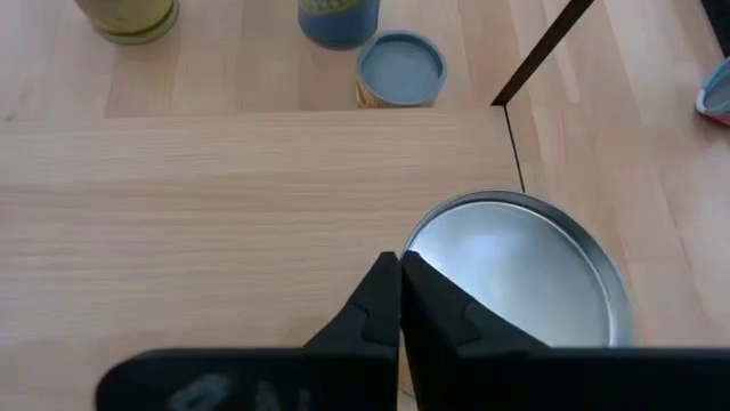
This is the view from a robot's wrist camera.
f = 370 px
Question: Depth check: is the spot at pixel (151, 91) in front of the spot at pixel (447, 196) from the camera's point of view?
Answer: Nope.

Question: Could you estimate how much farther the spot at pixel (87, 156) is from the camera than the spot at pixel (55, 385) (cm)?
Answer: 3.8 centimeters.

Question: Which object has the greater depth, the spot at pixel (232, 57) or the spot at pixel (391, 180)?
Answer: The spot at pixel (232, 57).

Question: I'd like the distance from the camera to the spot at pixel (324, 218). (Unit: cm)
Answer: 21.1 centimeters.

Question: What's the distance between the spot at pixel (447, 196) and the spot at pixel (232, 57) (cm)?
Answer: 20.4 centimeters.

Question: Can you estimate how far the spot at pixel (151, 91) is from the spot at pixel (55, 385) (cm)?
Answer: 20.0 centimeters.

